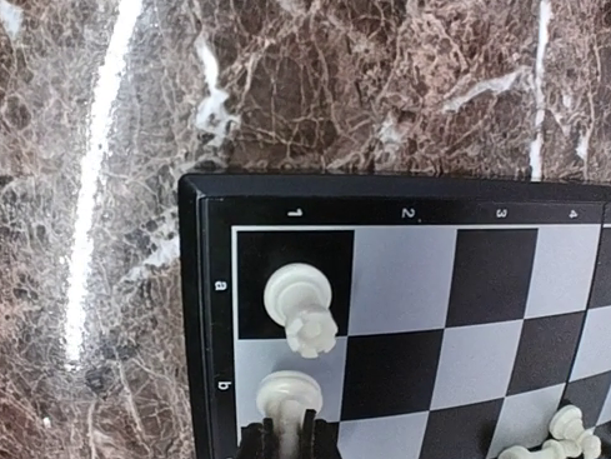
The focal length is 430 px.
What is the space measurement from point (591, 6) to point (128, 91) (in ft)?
0.569

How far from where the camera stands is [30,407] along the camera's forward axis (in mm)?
130

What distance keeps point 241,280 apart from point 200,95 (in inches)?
2.12

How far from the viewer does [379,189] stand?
0.376 feet

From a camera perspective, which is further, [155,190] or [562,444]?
[562,444]

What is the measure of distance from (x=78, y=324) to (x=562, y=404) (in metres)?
0.188

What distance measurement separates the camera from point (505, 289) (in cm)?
12.8

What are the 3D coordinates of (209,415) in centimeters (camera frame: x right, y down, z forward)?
(-2.9, 5.7, 12.1)

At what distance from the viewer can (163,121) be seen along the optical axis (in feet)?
0.383

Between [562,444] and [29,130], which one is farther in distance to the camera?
[562,444]

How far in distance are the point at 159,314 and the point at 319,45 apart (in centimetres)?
9.6

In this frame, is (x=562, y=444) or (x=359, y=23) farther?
(x=562, y=444)

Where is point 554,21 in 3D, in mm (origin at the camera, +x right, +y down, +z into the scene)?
(93, -75, 127)

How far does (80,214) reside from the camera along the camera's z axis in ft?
0.389

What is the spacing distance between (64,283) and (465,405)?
142 mm

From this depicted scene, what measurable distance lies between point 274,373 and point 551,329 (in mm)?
100

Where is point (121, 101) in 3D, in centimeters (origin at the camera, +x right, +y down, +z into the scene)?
(-5.3, -3.7, 11.3)

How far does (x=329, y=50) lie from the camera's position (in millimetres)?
119

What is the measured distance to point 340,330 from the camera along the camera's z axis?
0.398ft

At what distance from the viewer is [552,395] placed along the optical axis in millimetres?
144

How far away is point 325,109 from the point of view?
0.404 ft
